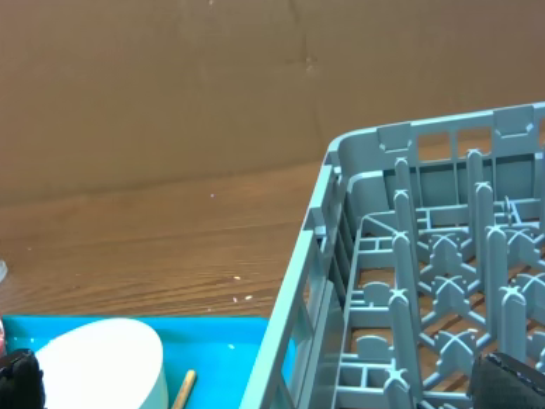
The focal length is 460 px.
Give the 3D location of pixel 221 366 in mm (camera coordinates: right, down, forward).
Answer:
(-39, 122, 340)

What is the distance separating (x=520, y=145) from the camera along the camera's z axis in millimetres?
383

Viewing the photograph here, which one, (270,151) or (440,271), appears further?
(270,151)

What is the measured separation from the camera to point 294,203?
0.550 metres

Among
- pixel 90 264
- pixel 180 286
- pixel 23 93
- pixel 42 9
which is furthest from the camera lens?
pixel 23 93

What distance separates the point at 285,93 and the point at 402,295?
0.426m

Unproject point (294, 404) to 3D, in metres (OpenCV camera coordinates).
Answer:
(0.010, 0.093, 0.212)

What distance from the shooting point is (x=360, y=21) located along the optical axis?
0.542 metres

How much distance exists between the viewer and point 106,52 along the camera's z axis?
639 millimetres

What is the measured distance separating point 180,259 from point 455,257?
284mm

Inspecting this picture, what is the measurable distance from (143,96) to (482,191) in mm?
506

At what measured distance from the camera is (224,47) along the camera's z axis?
59.3 centimetres

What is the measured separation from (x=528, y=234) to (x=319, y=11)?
345 mm

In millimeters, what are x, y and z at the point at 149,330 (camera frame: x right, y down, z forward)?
(-87, 89, 318)

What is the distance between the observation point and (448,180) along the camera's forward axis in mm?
418

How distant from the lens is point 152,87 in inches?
25.47

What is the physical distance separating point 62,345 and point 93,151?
460mm

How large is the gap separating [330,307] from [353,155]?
171 mm

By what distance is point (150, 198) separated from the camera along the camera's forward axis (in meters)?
0.674

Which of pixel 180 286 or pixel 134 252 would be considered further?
pixel 134 252

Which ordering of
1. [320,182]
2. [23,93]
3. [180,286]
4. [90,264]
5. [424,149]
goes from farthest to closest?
[23,93]
[90,264]
[180,286]
[424,149]
[320,182]

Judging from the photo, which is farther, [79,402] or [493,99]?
[493,99]

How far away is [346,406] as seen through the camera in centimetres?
28.1
